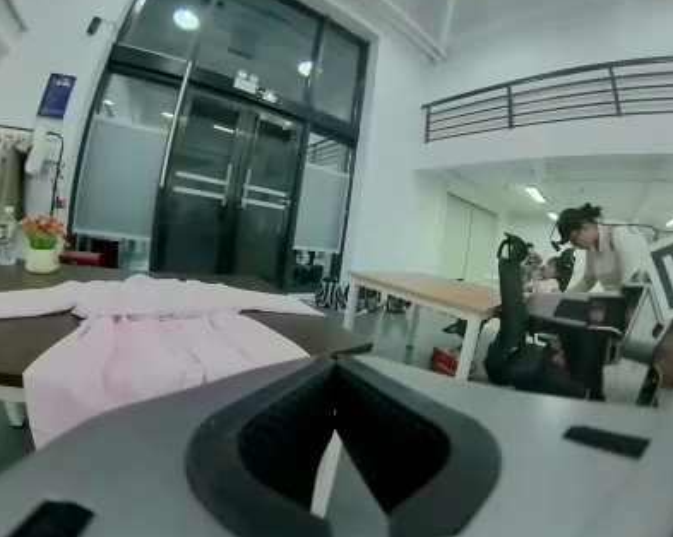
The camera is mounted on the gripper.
depth reading for point (324, 33) - 3.00 m
depth reading for point (437, 370) - 2.12 m
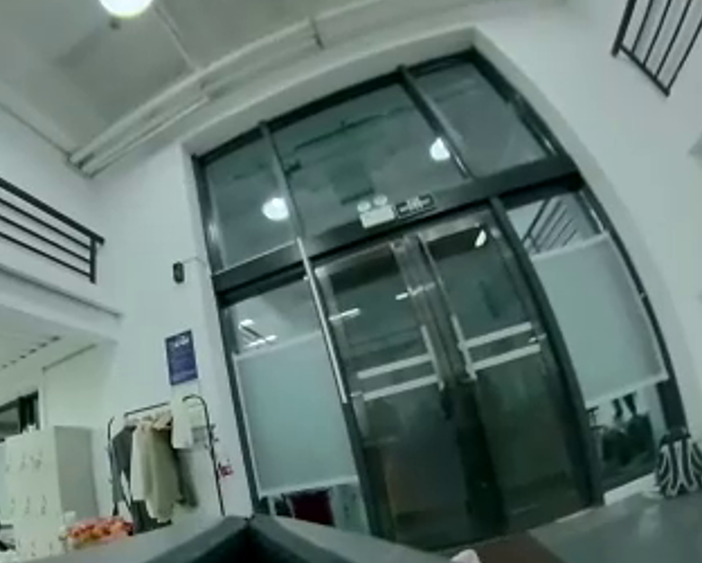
depth reading for point (482, 255) - 2.85 m
depth reading for point (439, 192) - 3.03 m
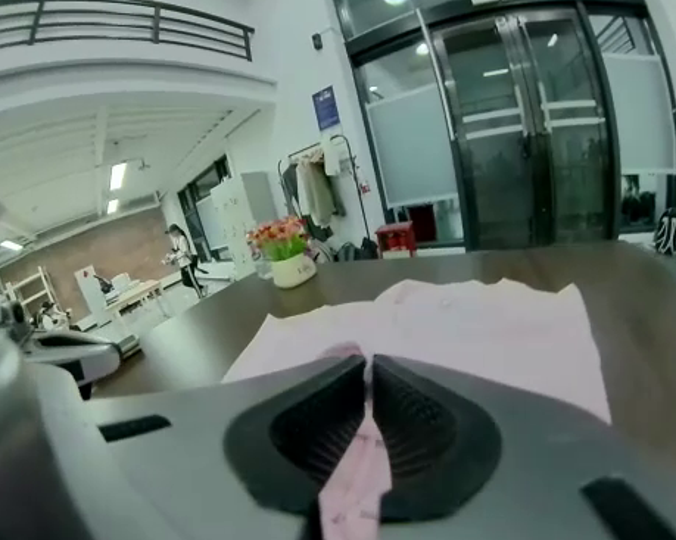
depth reading for point (346, 249) - 2.20 m
depth reading for point (393, 115) - 2.08 m
